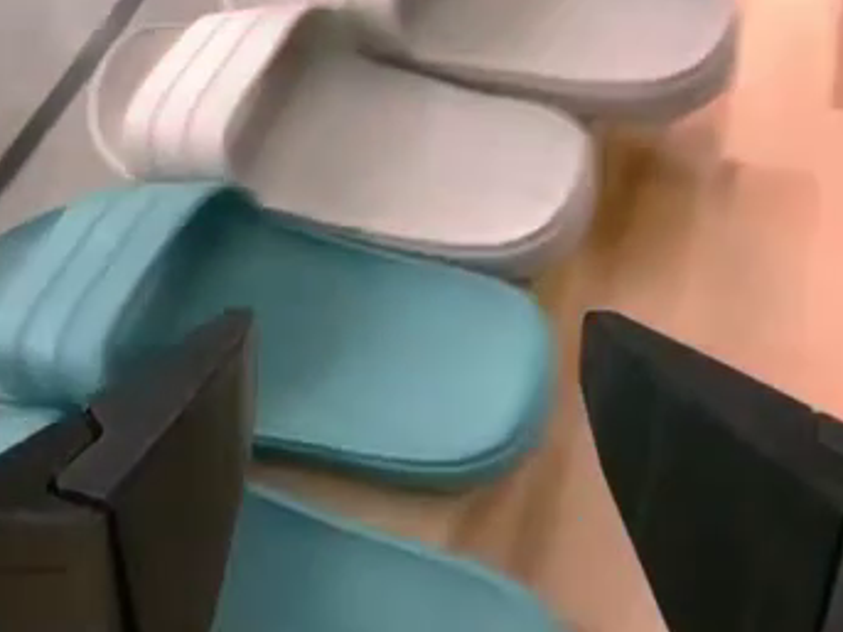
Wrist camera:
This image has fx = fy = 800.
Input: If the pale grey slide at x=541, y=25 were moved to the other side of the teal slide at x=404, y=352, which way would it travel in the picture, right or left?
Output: left
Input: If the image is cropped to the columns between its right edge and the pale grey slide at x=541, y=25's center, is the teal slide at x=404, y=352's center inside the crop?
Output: no
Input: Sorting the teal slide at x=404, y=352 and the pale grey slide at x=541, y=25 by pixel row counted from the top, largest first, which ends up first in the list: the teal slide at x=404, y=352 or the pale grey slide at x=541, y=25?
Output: the teal slide
